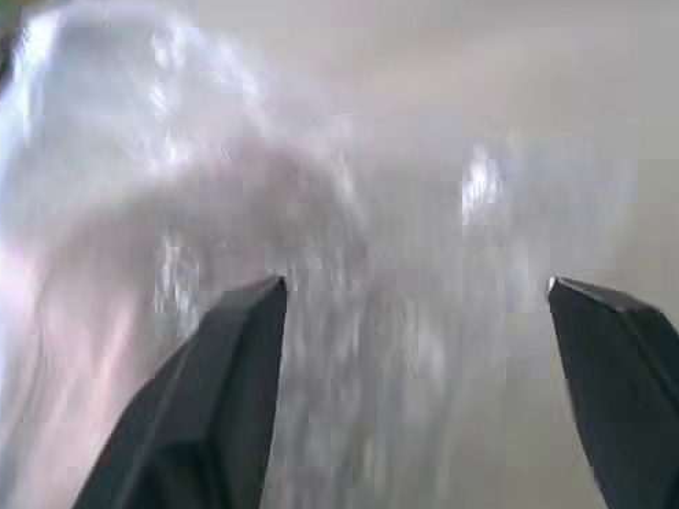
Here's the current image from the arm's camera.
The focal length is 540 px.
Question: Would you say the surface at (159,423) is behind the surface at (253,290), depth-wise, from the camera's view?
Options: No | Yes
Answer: No

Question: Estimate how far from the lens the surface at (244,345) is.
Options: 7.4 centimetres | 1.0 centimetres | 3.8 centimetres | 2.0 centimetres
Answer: 7.4 centimetres

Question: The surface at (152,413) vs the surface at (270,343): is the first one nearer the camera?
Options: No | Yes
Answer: Yes

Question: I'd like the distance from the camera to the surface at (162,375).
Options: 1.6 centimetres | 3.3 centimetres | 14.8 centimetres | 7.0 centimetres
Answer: 7.0 centimetres

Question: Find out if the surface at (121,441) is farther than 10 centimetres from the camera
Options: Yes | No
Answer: No

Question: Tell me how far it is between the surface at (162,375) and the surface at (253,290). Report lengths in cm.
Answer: 2.5 centimetres.

